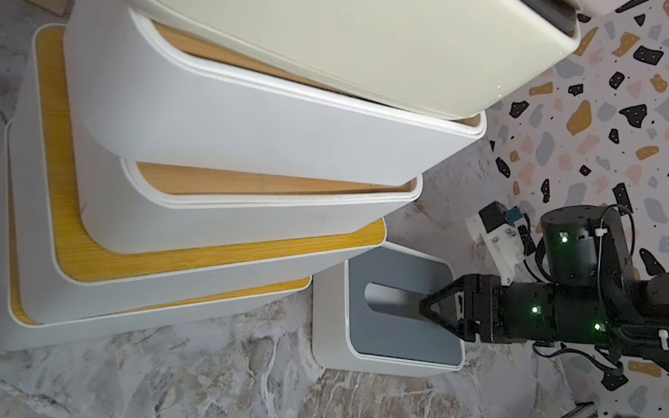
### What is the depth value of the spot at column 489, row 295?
19.2 inches

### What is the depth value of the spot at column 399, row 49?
5.9 inches

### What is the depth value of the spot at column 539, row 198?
35.5 inches

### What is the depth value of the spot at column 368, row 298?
20.3 inches

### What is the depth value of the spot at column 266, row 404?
17.8 inches

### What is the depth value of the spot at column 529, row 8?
5.8 inches

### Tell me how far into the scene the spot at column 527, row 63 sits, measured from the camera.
6.9 inches

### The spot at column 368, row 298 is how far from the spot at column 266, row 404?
5.5 inches

